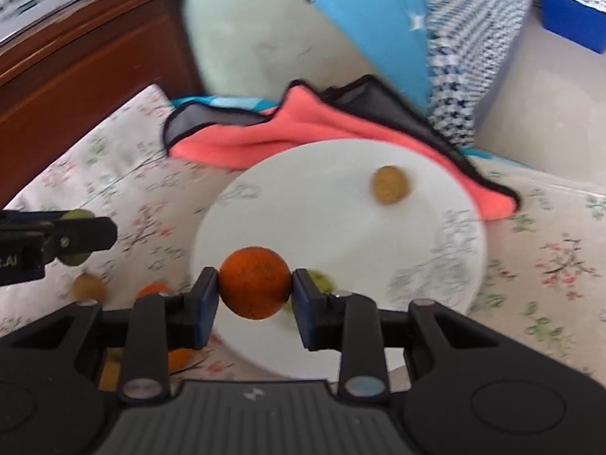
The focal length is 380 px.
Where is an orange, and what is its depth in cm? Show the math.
Pixel: (256, 290)
Edge pixels: (254, 246), (254, 320)
Size in pixels = 320 - 246 = 74 px
Actual size: about 2.8 cm
Distance = focal length * actual size / size in pixels = 380 * 2.8 / 74 = 14.4 cm
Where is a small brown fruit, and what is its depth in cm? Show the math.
Pixel: (391, 184)
Edge pixels: (372, 195), (407, 175)
Size in pixels = sqrt((407 - 372)^2 + (195 - 175)^2) = 40 px
Actual size: about 3.0 cm
Distance = focal length * actual size / size in pixels = 380 * 3.0 / 40 = 28.5 cm
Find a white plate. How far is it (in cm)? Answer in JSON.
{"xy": [309, 192], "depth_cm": 30.1}
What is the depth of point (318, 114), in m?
0.331
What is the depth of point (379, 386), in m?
0.056
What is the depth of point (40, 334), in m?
0.072
